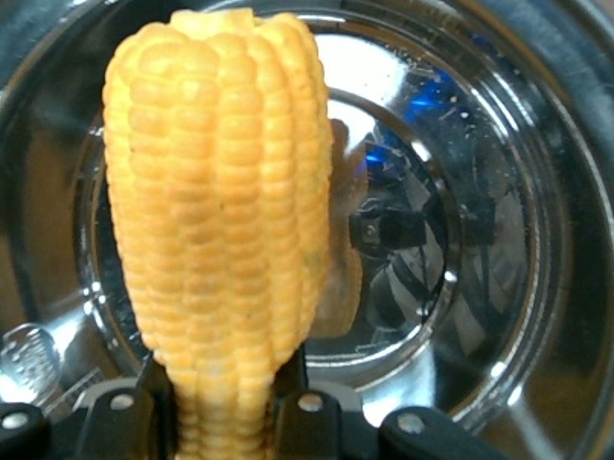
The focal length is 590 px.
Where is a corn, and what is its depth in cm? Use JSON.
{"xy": [217, 128], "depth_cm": 11.0}
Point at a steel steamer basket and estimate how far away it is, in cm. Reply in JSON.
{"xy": [521, 204], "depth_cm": 21.9}
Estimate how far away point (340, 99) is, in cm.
24.7
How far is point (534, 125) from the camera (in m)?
0.192
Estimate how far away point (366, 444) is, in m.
0.111
